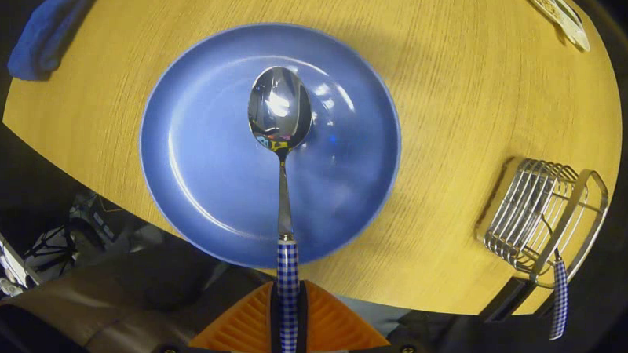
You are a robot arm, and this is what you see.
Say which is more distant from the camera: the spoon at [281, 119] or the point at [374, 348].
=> The spoon at [281, 119]
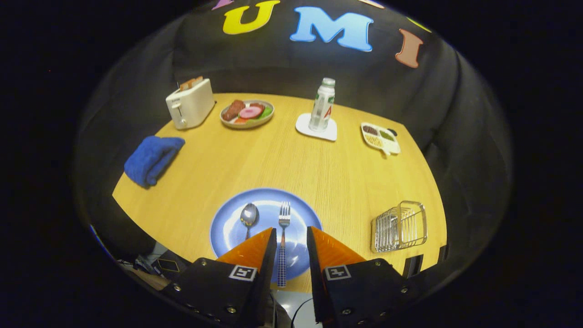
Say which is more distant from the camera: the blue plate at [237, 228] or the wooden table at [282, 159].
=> The wooden table
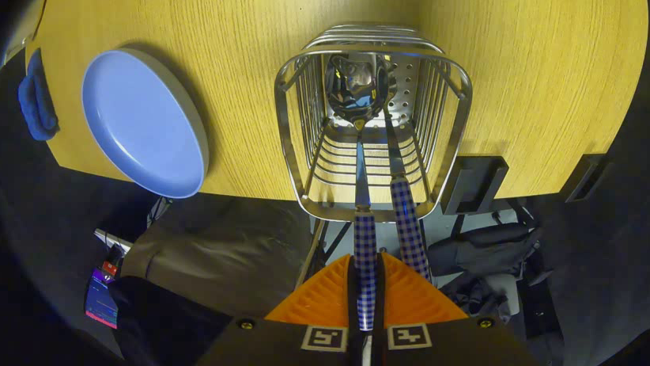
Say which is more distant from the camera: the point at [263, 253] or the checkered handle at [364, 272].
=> The point at [263, 253]
